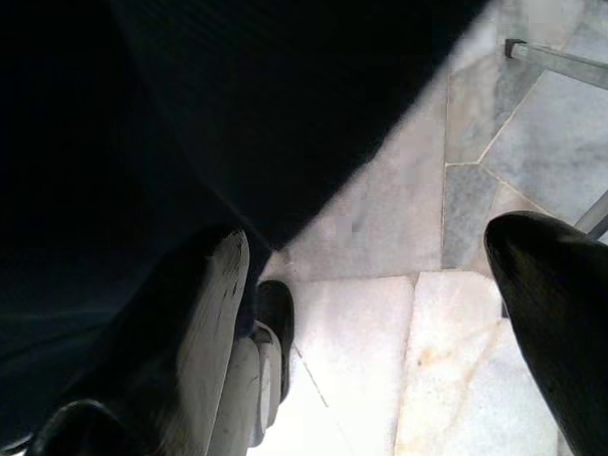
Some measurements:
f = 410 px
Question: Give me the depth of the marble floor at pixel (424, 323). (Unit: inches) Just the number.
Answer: 24.2

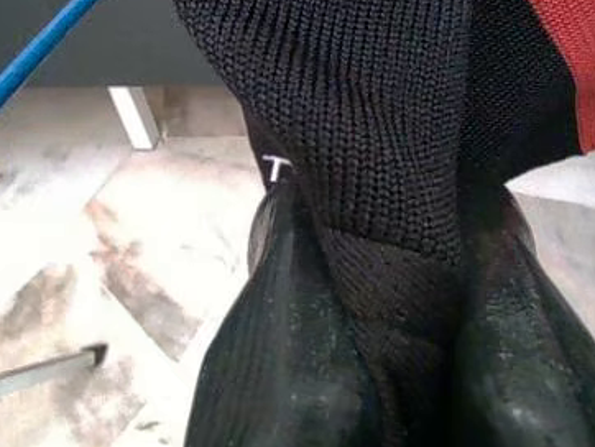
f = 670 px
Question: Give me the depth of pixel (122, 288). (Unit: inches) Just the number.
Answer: 38.6

